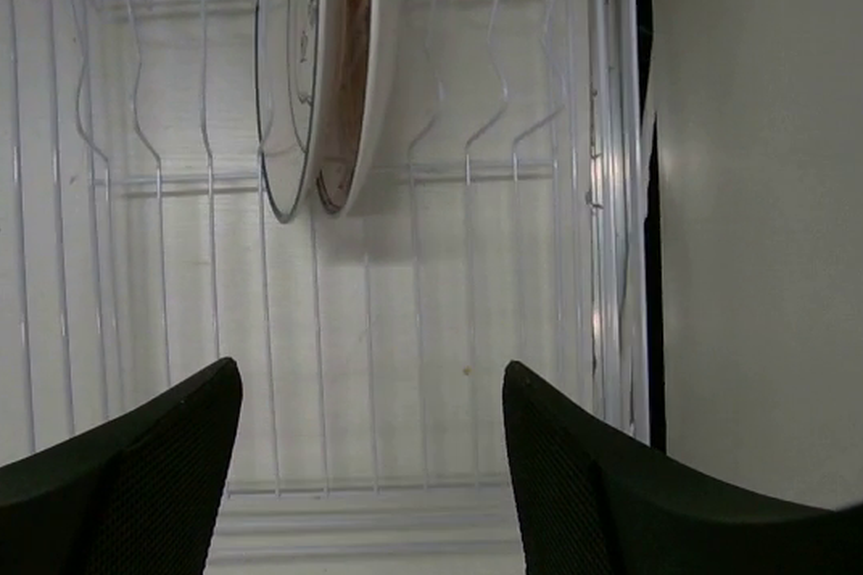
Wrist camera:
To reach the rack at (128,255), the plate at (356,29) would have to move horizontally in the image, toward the left.
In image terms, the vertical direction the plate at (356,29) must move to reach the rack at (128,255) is down.
